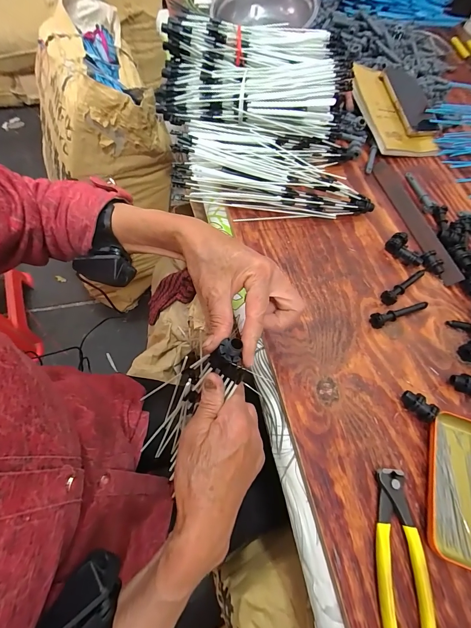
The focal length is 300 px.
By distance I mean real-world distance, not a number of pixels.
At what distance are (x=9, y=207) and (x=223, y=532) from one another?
34.8 centimetres

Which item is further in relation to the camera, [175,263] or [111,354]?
[111,354]

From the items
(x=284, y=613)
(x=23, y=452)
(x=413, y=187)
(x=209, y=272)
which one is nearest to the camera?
(x=23, y=452)

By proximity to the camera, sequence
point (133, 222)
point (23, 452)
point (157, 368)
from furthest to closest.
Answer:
point (157, 368) > point (133, 222) > point (23, 452)

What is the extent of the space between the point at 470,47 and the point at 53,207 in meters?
1.294

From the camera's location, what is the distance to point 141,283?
4.068 feet

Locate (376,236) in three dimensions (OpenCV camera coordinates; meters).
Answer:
(0.236, -0.131, 0.509)

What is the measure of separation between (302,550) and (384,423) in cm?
16.5

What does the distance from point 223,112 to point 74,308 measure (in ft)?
3.289

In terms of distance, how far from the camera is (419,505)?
326mm

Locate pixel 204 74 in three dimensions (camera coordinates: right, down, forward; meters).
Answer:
(-0.053, -0.417, 0.528)

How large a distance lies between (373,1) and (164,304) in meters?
1.134

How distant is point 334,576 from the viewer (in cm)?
29.0

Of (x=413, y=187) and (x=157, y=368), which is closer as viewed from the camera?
(x=413, y=187)

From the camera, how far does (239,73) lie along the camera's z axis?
529 mm

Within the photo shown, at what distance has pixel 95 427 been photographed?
1.236 ft

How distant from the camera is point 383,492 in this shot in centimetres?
32.5

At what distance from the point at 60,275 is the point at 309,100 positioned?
1.168 meters

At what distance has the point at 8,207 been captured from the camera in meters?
0.290

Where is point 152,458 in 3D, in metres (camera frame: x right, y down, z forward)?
(-0.129, 0.225, 0.471)

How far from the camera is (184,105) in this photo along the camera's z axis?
52.0cm

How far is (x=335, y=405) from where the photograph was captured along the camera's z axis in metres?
0.364

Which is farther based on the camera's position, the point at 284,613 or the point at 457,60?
the point at 457,60
